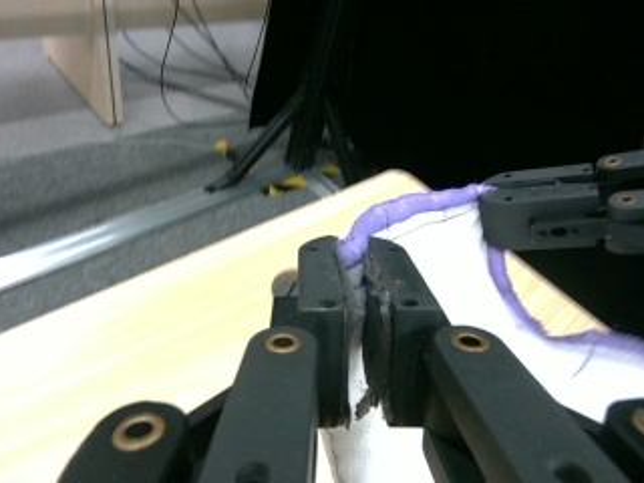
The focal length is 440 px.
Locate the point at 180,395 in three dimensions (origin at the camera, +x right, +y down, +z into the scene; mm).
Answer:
(-100, 109, 306)

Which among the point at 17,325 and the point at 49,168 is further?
the point at 49,168

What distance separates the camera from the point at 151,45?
1923 millimetres

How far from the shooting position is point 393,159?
4.454ft

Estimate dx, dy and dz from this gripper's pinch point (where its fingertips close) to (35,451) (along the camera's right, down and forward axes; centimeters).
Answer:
(-18.2, 12.1, 14.7)

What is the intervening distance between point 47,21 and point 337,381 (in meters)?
1.461

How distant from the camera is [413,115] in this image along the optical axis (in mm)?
1237

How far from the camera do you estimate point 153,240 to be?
1209 millimetres

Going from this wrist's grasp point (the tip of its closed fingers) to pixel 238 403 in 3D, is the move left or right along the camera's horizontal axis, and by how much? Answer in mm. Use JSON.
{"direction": "left", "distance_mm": 18}

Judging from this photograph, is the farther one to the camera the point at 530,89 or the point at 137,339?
the point at 530,89

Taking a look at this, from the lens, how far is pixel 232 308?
366mm

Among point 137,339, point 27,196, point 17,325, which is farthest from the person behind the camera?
point 27,196

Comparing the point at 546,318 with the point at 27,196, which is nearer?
the point at 546,318

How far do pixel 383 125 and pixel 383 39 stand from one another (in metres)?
0.242

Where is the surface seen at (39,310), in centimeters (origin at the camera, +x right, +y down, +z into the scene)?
(-65.3, 16.0, 99.0)

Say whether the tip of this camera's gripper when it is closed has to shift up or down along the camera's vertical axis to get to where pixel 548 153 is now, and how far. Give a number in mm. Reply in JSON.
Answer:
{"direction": "up", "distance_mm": 206}

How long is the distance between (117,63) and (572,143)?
1.306 metres

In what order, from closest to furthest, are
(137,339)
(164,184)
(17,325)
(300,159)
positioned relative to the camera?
1. (137,339)
2. (17,325)
3. (164,184)
4. (300,159)

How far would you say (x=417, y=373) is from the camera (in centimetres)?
7.6

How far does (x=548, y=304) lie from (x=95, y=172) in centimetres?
128.9

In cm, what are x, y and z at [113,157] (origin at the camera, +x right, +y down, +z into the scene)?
(-66.3, -26.6, 137.4)

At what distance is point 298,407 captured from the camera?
5.4cm

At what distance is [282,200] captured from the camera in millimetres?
1454

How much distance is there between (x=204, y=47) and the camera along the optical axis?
2018 mm

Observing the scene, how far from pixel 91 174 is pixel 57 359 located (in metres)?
1.161

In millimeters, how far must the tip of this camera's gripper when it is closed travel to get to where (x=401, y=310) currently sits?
40

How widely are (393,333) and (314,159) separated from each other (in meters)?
1.522
